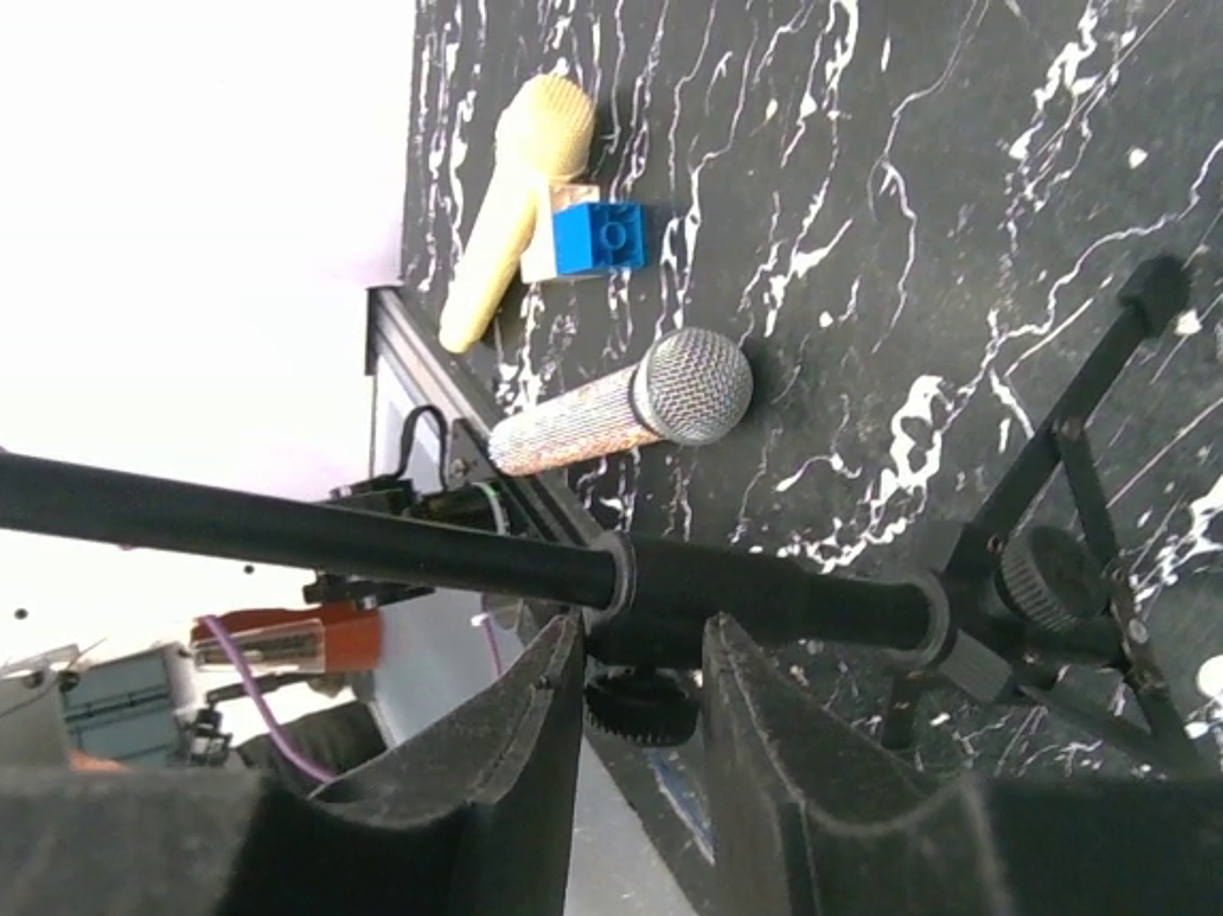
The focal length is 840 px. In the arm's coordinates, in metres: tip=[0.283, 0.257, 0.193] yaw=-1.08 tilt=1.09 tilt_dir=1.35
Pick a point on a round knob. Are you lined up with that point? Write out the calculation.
Round knob: pixel (1051, 577)
Where the gripper would land if lowered straight down: (645, 631)
Error right in the image ≈ 0.029 m
Error up in the image ≈ 0.004 m
Image right, in the arm's axes = (cos(yaw), sin(yaw)) = (cos(-1.08), sin(-1.08)) = (0.471, -0.882)
Image up, in the arm's axes = (-sin(yaw), cos(yaw)) = (0.882, 0.471)
Move = error right × image right + error up × image up = 0.029 × (0.471, -0.882) + 0.004 × (0.882, 0.471) = (0.017, -0.024) m
Target = tip + move = (0.283, 0.257) + (0.017, -0.024) = (0.300, 0.233) m
Distance to move = √(0.017² + (-0.024)²) = 0.029 m
Lined up (within 0.02 m)? 0.029 ≥ 0.02, so no
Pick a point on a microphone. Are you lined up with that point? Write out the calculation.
Microphone: pixel (545, 129)
Where the gripper would land if lowered straight down: (645, 631)
Error right in the image ≈ -0.297 m
Error up in the image ≈ 0.145 m
Image right, in the arm's axes = (cos(yaw), sin(yaw)) = (cos(-1.08), sin(-1.08)) = (0.471, -0.882)
Image up, in the arm's axes = (-sin(yaw), cos(yaw)) = (0.882, 0.471)
Move = error right × image right + error up × image up = -0.297 × (0.471, -0.882) + 0.145 × (0.882, 0.471) = (-0.012, 0.330) m
Target = tip + move = (0.283, 0.257) + (-0.012, 0.330) = (0.271, 0.587) m
Distance to move = √((-0.012)² + 0.330²) = 0.330 m
Lined up (within 0.02 m)? 0.330 ≥ 0.02, so no
